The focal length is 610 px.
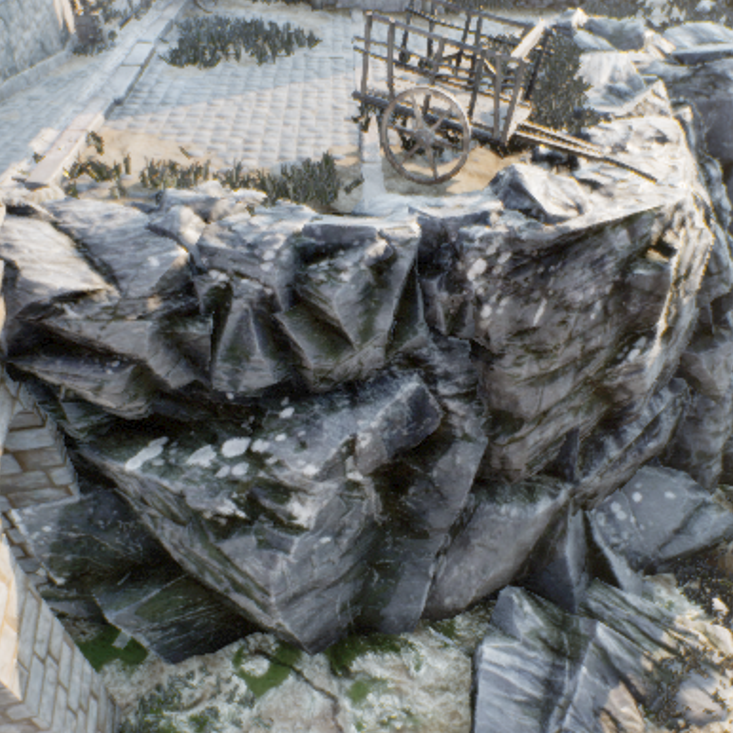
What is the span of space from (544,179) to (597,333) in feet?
6.88

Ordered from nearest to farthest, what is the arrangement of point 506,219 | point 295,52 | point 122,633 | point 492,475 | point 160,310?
point 160,310 < point 506,219 < point 492,475 < point 122,633 < point 295,52

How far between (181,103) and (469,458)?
7.28 meters

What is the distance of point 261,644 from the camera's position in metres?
9.87

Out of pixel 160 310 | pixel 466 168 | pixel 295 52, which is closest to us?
pixel 160 310

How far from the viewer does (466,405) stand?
8134mm

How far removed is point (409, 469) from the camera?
852cm

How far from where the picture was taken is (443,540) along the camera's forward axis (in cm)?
923

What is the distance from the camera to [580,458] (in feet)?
33.2

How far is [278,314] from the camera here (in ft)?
23.0

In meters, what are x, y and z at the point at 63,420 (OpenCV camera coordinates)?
(-3.68, 0.69, 7.54)

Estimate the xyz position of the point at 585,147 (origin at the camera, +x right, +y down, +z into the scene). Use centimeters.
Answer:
(286, -282, 797)

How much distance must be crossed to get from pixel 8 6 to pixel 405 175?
14.5 m

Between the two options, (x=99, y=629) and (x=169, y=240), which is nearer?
(x=169, y=240)

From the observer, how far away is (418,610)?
9906 millimetres

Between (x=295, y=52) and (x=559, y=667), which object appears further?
(x=295, y=52)

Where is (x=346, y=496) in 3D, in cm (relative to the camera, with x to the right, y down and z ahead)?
(-25, 177, 806)

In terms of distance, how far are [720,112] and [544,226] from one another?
7642 millimetres

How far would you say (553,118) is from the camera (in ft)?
31.6

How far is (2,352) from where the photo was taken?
21.5 feet

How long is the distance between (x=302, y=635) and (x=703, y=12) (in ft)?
58.8

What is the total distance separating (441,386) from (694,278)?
4458mm
